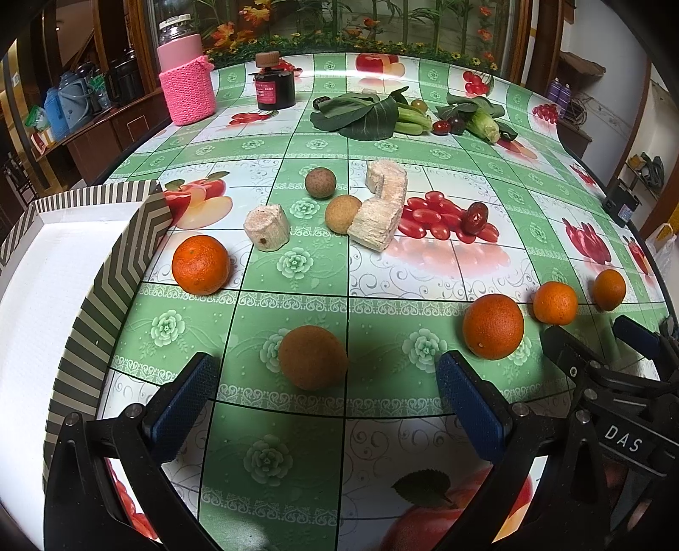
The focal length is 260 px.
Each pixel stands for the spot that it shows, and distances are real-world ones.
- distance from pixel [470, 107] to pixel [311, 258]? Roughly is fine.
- It's about 31 cm.
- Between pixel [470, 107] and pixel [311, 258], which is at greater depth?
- Pixel [470, 107] is further away.
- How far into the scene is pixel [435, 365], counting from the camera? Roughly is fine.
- 11 cm, roughly.
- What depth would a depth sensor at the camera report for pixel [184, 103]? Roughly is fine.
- Its depth is about 28 cm.
